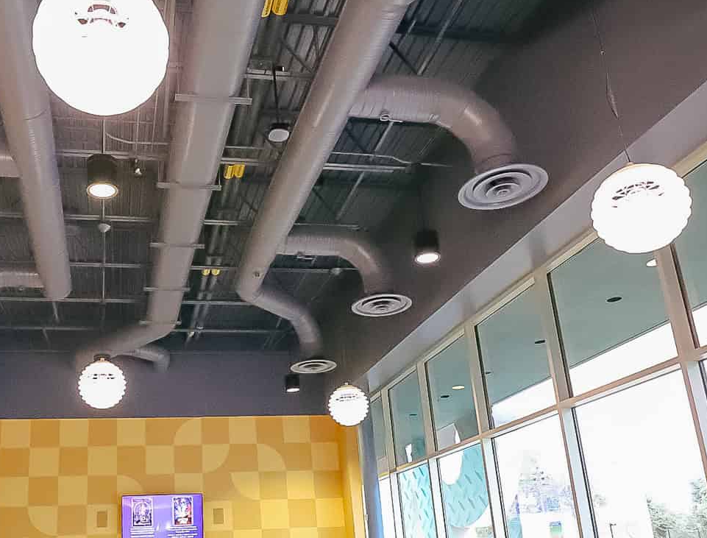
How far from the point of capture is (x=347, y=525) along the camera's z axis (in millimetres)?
12686

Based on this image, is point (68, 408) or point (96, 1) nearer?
point (96, 1)

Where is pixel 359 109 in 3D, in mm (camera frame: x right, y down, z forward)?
(36, -1259, 6169)

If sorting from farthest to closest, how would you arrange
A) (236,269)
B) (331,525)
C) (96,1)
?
(331,525) > (236,269) > (96,1)

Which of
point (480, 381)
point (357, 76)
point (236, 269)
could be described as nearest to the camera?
point (357, 76)

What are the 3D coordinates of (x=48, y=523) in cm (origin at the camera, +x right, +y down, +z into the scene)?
(-506, 421, 1162)

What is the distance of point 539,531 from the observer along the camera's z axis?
7.41m

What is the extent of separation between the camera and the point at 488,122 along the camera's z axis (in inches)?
249

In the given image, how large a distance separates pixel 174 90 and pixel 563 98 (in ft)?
11.4

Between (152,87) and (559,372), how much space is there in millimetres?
5381

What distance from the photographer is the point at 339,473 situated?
1311cm

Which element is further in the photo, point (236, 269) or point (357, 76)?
point (236, 269)

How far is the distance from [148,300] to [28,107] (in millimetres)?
5103

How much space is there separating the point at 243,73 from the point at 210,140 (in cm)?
82

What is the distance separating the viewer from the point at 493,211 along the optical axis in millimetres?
7488

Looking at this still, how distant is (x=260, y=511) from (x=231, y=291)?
3984 millimetres

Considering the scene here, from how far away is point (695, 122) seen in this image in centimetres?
530

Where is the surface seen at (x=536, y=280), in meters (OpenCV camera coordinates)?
(1.81, 0.13, 7.52)

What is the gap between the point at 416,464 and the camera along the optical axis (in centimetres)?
1058

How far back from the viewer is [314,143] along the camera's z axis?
20.3 feet

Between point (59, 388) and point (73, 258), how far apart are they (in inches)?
131

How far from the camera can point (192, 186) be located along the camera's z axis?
267 inches
